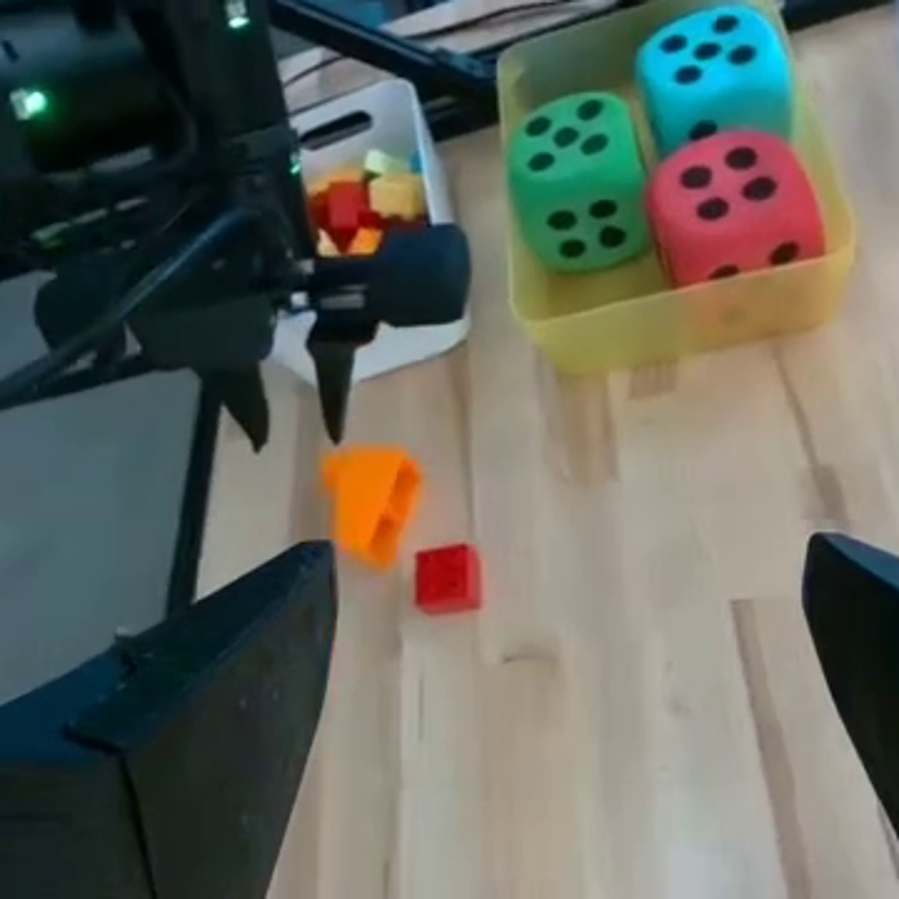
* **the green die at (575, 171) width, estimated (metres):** 0.077
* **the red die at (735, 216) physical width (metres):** 0.080
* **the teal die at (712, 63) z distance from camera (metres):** 0.481
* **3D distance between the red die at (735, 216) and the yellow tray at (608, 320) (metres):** 0.087
